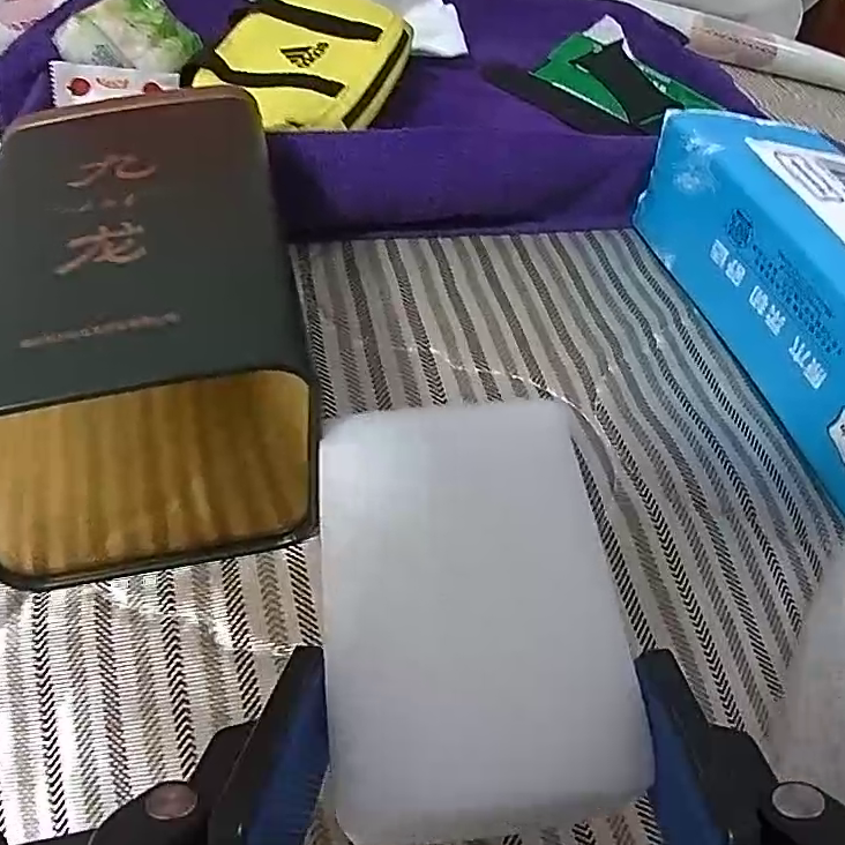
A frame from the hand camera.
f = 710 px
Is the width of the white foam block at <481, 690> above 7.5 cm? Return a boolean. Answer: False
